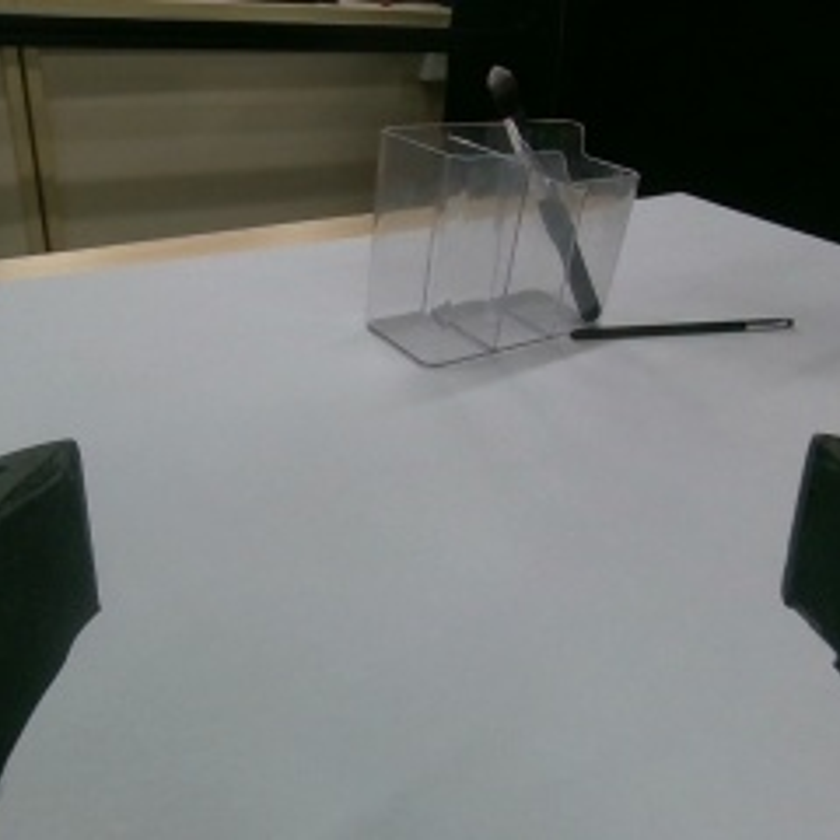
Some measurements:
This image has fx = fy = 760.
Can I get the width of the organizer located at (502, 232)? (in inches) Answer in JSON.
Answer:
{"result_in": 5.1}
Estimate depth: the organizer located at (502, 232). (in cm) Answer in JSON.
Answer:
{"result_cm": 34.5}
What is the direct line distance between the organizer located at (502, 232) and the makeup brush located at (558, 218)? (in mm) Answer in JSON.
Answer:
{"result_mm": 34}
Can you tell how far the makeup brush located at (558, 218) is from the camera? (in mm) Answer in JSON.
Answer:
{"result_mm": 360}
